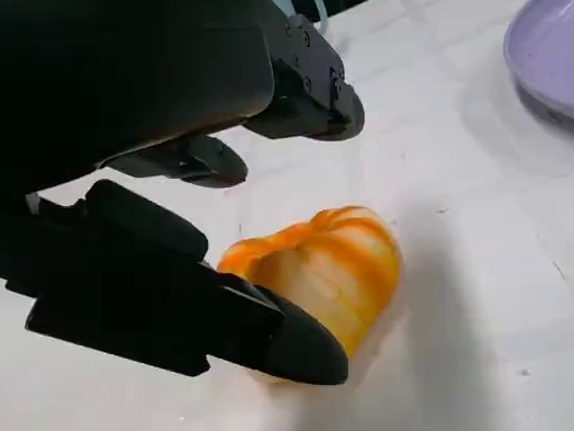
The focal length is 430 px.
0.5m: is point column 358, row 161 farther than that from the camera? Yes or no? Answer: No
